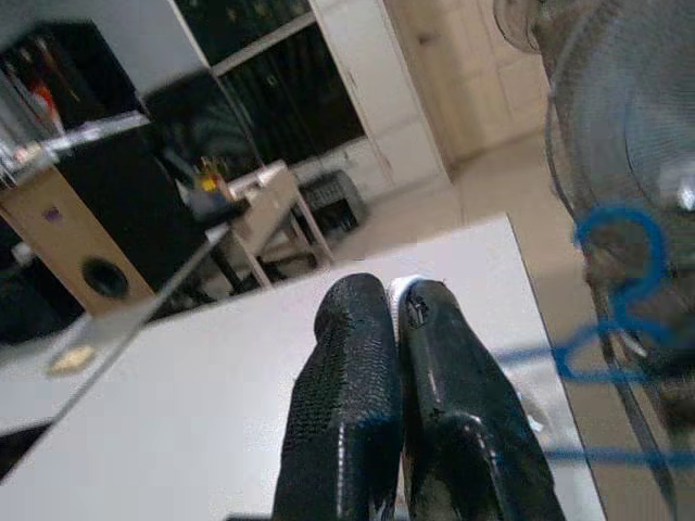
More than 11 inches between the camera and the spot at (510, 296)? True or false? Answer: True.
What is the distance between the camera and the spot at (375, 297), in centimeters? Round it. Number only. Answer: 8
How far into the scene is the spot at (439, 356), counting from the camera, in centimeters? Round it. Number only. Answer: 7
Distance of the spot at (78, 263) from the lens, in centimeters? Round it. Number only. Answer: 98
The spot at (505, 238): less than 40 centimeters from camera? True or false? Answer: False.
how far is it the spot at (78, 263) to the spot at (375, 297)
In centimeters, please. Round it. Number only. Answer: 108
